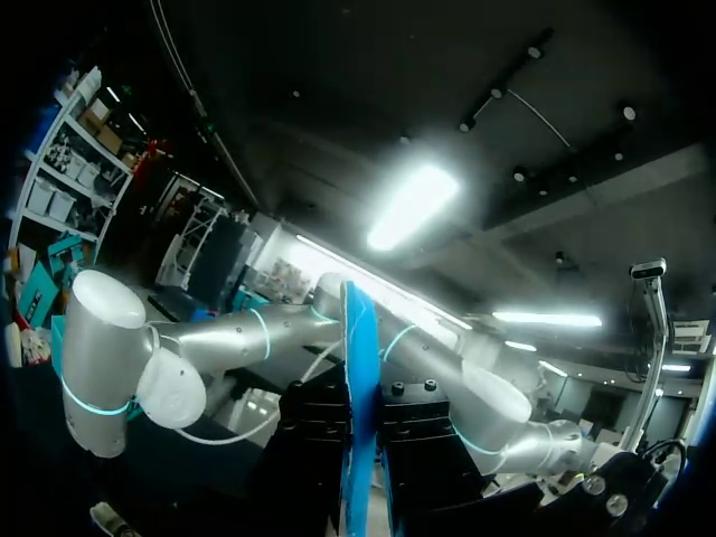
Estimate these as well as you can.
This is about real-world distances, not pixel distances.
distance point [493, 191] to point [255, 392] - 9.7 ft
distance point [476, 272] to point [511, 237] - 5.0 ft
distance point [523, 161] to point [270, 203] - 18.3 ft
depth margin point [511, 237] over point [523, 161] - 3.6 ft
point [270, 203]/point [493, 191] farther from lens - point [270, 203]
